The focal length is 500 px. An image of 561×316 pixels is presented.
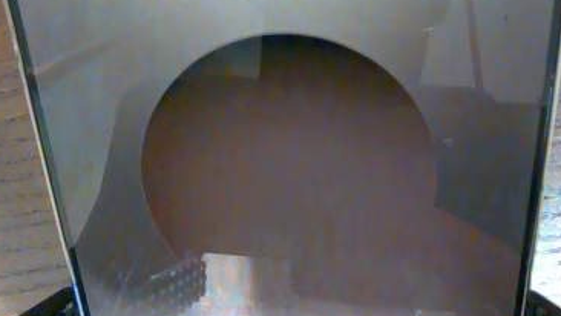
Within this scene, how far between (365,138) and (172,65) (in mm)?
32

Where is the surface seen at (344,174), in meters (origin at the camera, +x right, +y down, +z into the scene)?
(0.010, 0.003, 0.081)

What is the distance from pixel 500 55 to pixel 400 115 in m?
0.018

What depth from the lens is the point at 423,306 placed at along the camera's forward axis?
0.088m

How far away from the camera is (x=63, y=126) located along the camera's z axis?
0.276ft

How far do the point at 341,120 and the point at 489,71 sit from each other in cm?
2.4

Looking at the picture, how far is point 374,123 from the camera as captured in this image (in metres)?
0.078

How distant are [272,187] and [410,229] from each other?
24 mm

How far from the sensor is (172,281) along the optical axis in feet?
0.295

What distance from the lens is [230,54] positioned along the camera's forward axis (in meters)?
0.077

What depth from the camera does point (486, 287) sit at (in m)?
0.087

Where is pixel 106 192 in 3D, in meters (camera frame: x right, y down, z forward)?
(-0.029, 0.006, 0.086)

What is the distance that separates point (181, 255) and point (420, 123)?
4.6 centimetres

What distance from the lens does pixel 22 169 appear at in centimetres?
9.1

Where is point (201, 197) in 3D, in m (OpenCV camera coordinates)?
(-0.013, 0.006, 0.084)

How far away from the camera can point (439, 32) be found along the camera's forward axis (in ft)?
0.241

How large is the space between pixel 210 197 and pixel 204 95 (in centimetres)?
1.7

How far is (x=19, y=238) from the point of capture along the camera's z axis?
0.097 m
